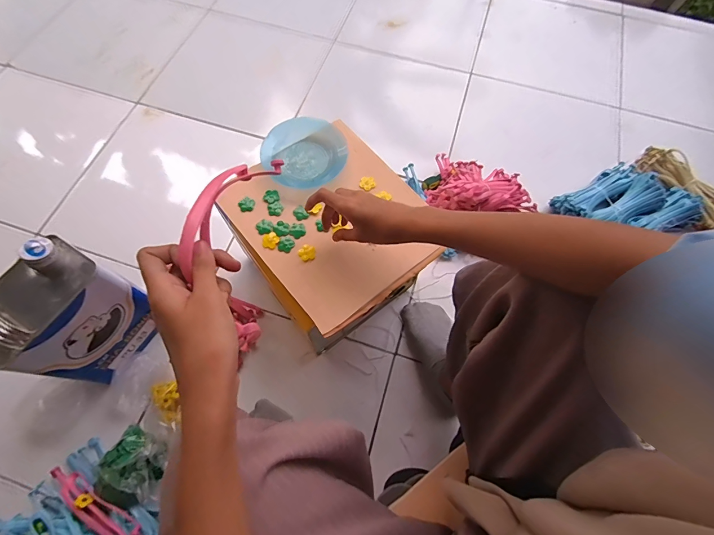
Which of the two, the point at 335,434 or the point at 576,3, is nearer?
the point at 335,434

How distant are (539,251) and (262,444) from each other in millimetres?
283

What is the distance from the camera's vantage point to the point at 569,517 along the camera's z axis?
218mm

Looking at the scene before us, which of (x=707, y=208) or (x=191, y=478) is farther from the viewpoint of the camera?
(x=707, y=208)

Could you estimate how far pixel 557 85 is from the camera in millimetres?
1014

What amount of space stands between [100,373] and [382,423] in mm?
482

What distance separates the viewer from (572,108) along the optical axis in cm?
92.6

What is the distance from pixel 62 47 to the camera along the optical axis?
990mm

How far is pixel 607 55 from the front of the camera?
40.49 inches

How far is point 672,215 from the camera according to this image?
0.744 meters

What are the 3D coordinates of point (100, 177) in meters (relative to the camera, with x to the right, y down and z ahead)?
(-0.580, -0.205, 0.794)

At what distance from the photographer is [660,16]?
1.011 metres

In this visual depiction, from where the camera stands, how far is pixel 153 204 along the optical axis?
2.813 ft

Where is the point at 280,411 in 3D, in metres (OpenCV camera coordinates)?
(-0.136, 0.254, 0.642)

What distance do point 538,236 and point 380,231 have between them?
16.0cm

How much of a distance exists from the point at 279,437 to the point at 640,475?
9.30 inches

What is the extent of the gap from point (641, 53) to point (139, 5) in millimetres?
1427

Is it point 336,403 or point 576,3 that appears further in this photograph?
point 576,3

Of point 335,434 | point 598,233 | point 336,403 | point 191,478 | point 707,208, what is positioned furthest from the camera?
point 707,208

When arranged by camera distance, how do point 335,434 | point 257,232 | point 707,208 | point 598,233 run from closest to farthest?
1. point 598,233
2. point 335,434
3. point 257,232
4. point 707,208

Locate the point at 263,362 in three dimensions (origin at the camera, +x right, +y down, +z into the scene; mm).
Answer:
(-173, 174, 667)

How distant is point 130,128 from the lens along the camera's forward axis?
83.9 cm

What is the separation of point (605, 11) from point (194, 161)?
124.5 centimetres
